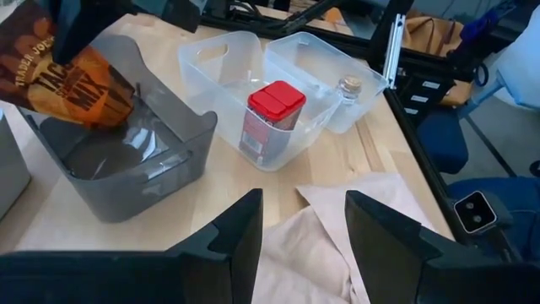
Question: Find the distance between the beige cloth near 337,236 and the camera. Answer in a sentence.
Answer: The beige cloth near 337,236 lies at roughly 286mm from the camera.

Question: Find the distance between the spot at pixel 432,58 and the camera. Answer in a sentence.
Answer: The spot at pixel 432,58 lies at roughly 683mm from the camera.

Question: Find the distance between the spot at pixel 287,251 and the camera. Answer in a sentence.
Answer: The spot at pixel 287,251 lies at roughly 277mm from the camera.

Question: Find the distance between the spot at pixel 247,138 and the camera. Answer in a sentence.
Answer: The spot at pixel 247,138 lies at roughly 330mm from the camera.

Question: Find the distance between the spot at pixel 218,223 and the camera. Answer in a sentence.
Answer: The spot at pixel 218,223 lies at roughly 75mm from the camera.

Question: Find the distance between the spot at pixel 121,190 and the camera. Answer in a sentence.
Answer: The spot at pixel 121,190 lies at roughly 230mm from the camera.

